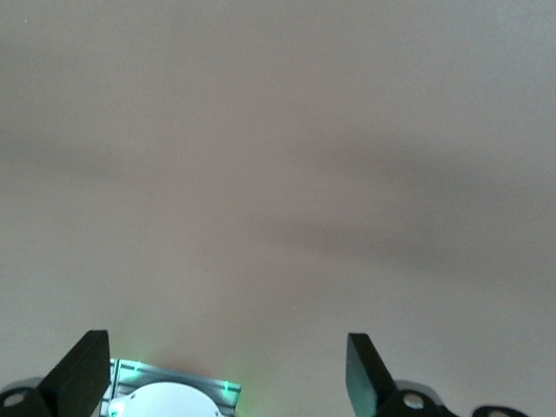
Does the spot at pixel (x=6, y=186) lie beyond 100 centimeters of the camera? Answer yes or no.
No.
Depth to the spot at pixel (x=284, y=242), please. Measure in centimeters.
Somewhere near 48 centimeters.
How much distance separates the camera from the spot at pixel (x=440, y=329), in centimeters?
Maybe 54 centimeters.
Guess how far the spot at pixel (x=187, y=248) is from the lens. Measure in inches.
That's 19 inches.
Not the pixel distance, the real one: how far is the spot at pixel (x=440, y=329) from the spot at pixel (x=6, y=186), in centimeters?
My estimate is 56 centimeters.
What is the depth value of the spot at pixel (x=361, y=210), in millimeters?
Its depth is about 462 millimeters.
